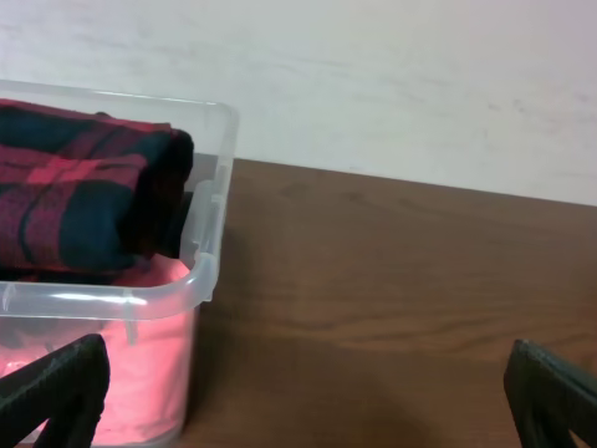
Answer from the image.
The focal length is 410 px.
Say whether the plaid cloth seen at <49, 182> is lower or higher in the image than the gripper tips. higher
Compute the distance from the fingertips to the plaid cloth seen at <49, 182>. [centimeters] 14.7
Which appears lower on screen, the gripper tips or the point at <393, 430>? the point at <393, 430>
